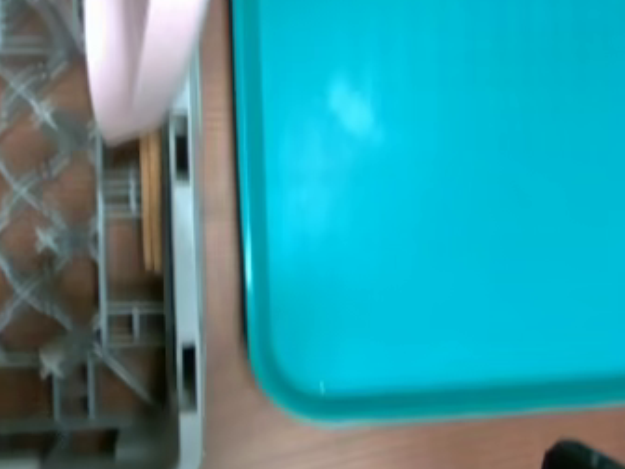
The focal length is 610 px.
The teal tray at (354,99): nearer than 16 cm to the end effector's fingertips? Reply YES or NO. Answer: NO
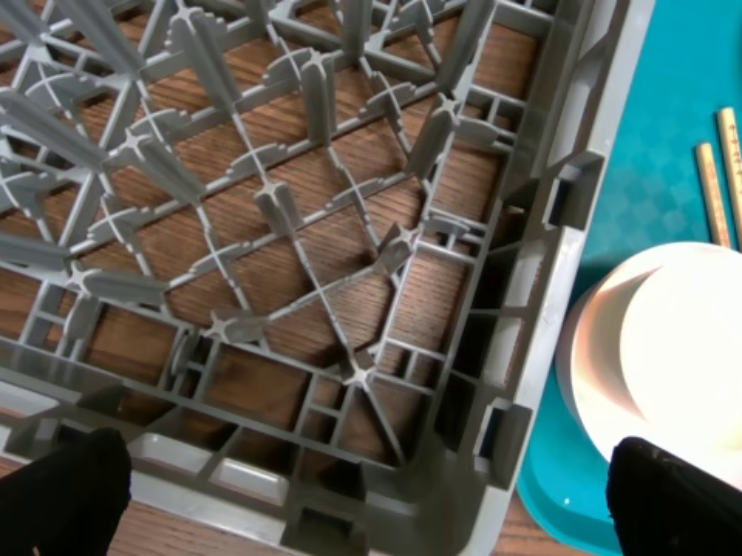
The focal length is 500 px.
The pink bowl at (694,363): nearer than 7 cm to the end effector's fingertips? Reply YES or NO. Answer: NO
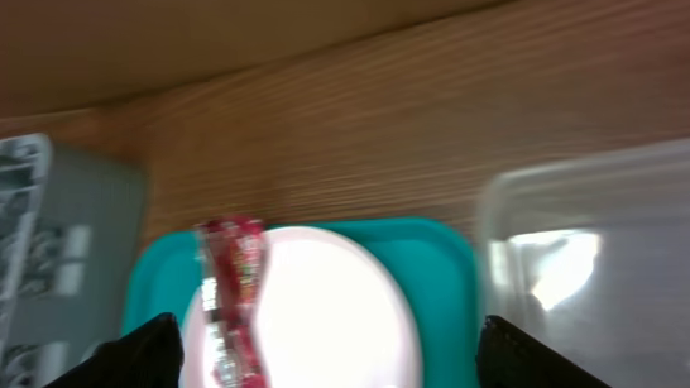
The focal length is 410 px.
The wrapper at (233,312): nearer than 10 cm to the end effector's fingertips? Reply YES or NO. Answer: NO
